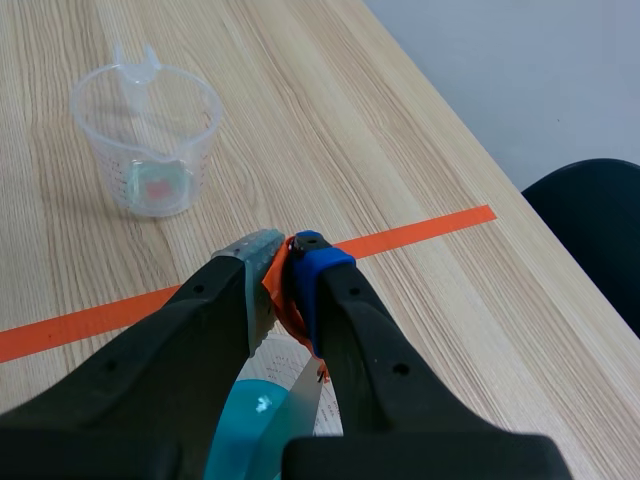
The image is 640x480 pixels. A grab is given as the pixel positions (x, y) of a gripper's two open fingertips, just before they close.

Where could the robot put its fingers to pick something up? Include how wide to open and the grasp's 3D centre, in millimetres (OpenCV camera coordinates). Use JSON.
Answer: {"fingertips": [[65, 111], [115, 124]], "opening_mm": 34, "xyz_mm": [-169, -86, 278]}

